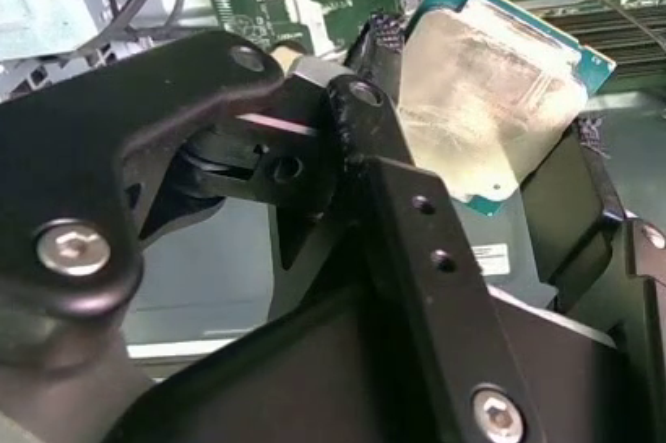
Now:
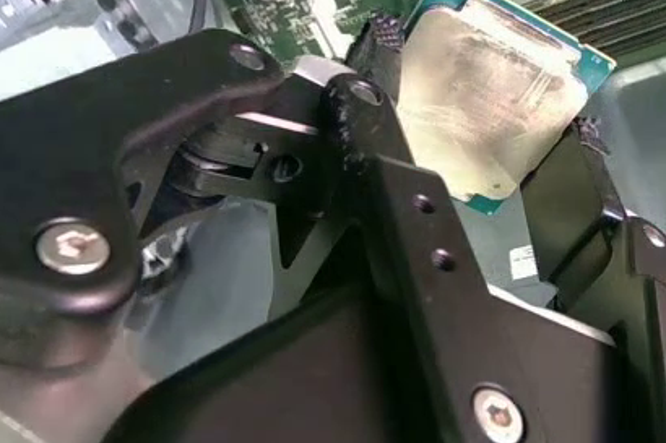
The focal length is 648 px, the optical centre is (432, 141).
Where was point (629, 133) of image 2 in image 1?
hidden
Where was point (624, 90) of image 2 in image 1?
hidden
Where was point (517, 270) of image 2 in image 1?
hidden
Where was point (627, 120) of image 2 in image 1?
hidden
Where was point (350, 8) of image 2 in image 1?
out of view
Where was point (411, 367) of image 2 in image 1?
on the gripper
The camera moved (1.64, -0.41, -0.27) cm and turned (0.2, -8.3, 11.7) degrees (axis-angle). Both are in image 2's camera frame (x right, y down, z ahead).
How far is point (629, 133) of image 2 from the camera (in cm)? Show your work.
Same point in image 1: hidden, so can't triangulate
Depth by eye ≈ 29.4 cm
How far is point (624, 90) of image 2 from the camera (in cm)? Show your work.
Same point in image 1: hidden, so can't triangulate
Depth by eye ≈ 32.2 cm
